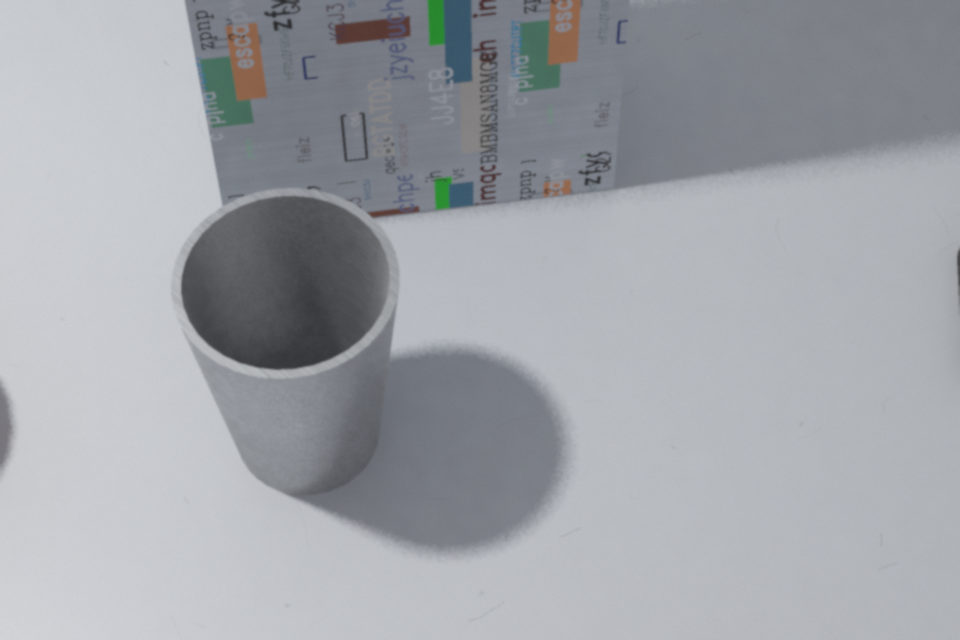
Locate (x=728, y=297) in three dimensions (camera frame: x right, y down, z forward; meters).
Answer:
(0.088, -0.008, 0.745)

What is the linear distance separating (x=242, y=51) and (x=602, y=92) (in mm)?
127

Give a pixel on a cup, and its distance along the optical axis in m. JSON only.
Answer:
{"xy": [292, 313], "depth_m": 0.699}

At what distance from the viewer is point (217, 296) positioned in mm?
669

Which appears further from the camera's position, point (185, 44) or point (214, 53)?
point (185, 44)

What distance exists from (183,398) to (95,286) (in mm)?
58

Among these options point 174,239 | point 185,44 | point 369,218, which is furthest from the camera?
point 185,44

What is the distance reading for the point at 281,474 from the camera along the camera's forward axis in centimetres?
68.8

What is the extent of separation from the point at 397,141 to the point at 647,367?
0.117 m

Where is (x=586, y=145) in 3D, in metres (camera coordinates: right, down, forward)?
(0.038, -0.062, 0.745)

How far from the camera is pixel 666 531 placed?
2.281 feet

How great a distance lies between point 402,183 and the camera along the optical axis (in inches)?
29.46

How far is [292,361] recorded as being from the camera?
0.718m

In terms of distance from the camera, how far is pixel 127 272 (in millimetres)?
751

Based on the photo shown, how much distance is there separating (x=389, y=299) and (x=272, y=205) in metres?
0.053

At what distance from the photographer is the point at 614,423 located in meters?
0.717

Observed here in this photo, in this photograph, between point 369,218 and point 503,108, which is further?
point 503,108

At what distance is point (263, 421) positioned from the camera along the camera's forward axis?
0.650 meters
